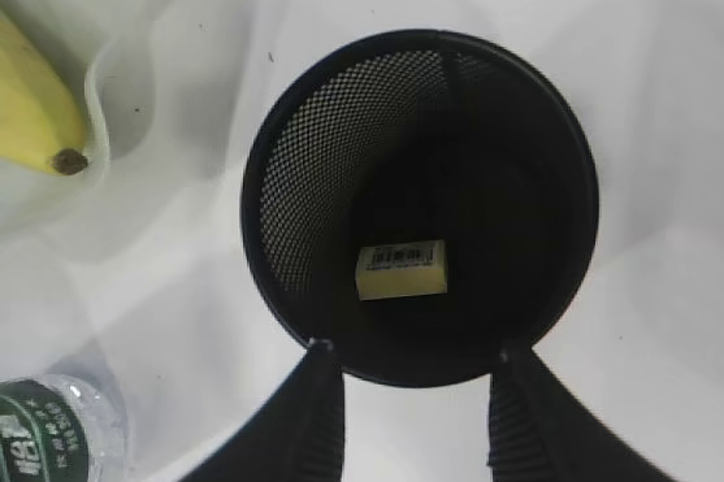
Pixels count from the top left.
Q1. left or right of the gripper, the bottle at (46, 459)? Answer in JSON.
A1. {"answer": "left"}

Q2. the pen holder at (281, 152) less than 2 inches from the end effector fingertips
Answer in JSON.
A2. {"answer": false}

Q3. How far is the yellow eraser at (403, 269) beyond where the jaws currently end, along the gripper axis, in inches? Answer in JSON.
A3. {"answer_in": 3.7}

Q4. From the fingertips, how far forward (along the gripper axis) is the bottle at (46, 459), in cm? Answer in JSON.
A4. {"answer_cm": 6.4}

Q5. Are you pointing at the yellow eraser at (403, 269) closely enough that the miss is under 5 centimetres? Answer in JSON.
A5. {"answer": true}

